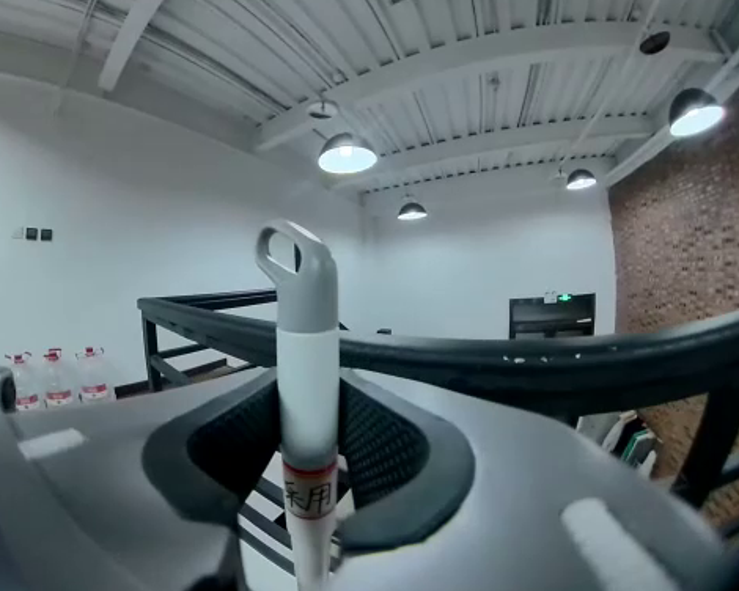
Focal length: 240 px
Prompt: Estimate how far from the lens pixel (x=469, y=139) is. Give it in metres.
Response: 3.16

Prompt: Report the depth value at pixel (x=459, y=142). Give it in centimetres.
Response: 322

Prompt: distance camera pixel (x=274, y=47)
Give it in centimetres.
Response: 124

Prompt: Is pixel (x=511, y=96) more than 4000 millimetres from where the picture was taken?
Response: No

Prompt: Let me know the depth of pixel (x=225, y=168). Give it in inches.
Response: 82

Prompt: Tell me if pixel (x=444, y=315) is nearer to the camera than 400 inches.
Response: Yes

